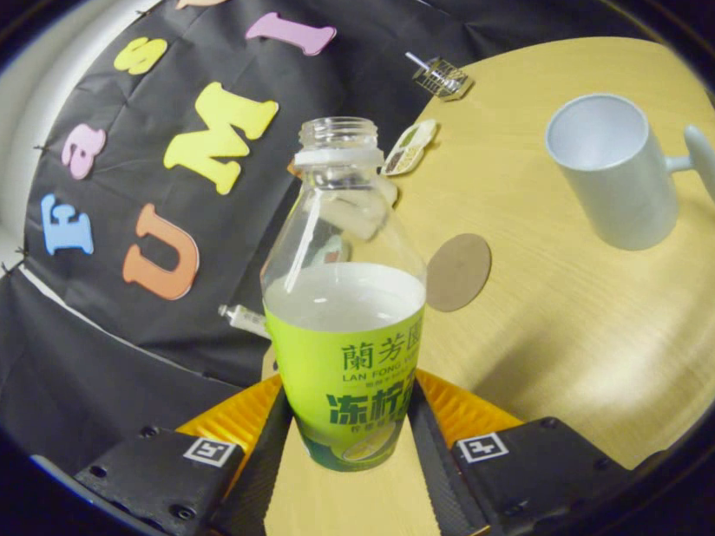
Input: Roughly how far is point (440, 88) from point (158, 401) in the actual scene?
Output: 131.3 centimetres
Input: What's the camera depth reading for point (313, 282)?
Output: 8.2 centimetres
Input: How far off is point (158, 401) from whoever took this picture?
Output: 62.4 centimetres
Input: What is the distance between the camera and point (554, 351)?
Output: 15.6 centimetres
